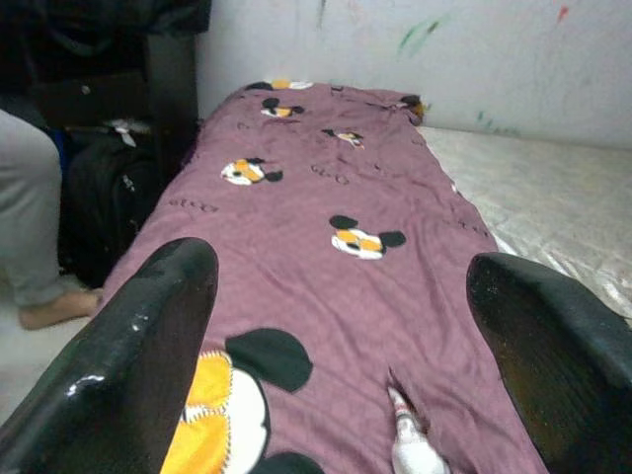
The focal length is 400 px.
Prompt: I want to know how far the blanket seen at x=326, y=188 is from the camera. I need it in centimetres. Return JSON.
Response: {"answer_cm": 84.9}

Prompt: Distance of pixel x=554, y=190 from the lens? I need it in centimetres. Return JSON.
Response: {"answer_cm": 103.8}

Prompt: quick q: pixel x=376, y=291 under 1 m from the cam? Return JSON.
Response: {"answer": true}

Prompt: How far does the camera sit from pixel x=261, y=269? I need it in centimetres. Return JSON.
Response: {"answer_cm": 60.9}

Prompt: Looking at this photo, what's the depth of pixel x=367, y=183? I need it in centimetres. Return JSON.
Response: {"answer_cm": 88.5}

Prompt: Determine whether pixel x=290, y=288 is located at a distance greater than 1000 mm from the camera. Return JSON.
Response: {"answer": false}

